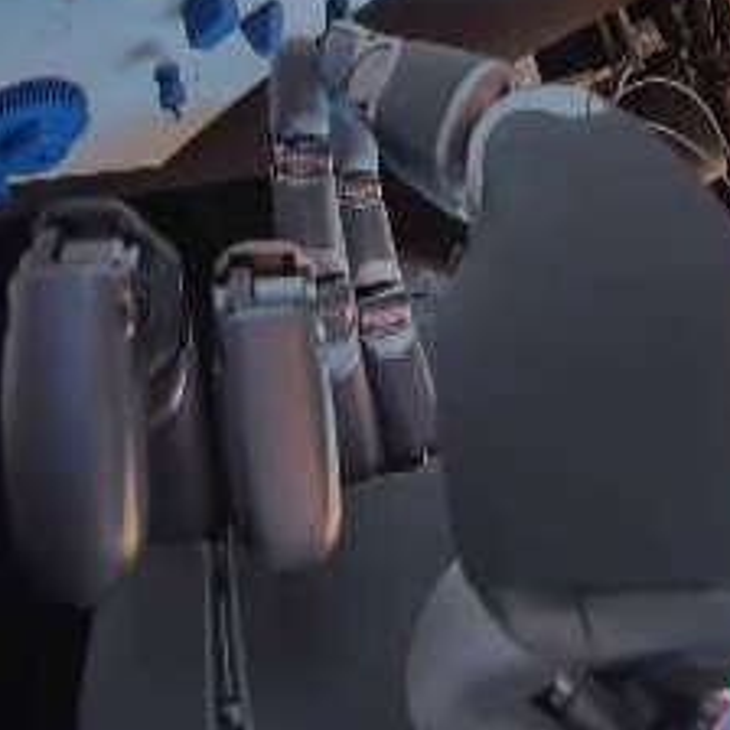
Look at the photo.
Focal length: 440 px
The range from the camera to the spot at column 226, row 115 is 32 cm.
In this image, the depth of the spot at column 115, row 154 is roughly 28 cm.
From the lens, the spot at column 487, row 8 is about 31 cm away.
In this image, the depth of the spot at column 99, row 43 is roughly 16 cm.
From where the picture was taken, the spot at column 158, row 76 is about 19 cm away.
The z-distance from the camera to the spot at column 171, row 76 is 19 cm.
